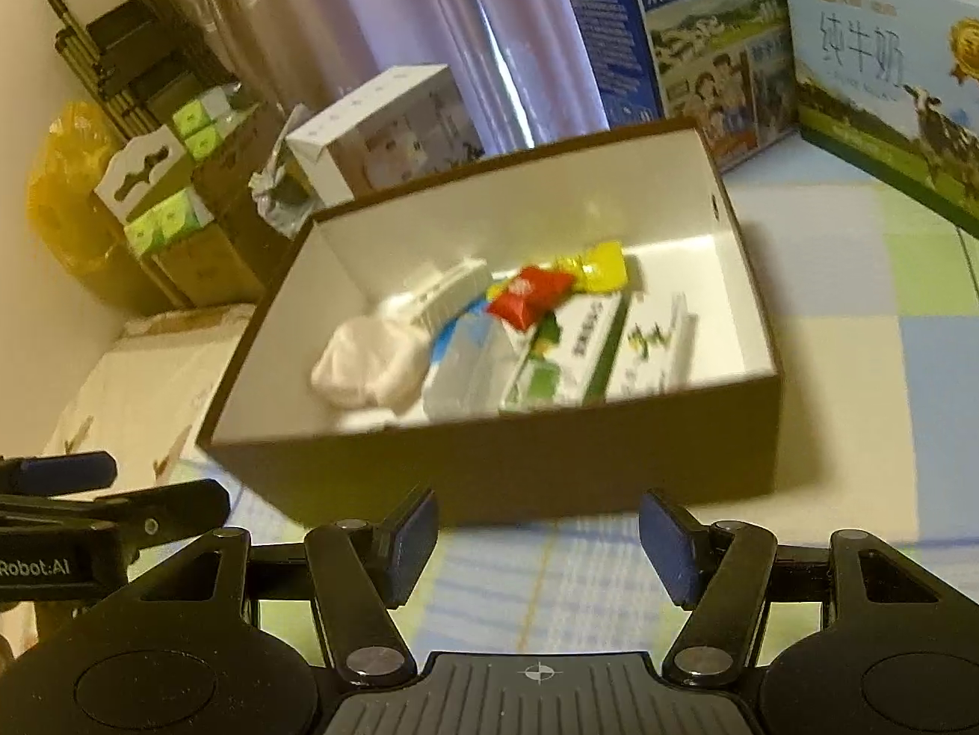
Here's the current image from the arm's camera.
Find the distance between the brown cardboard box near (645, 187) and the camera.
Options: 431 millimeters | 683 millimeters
431 millimeters
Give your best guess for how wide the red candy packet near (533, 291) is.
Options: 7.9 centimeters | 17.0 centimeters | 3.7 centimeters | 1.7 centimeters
3.7 centimeters
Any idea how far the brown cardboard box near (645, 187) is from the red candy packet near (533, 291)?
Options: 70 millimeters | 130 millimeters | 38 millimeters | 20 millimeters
130 millimeters
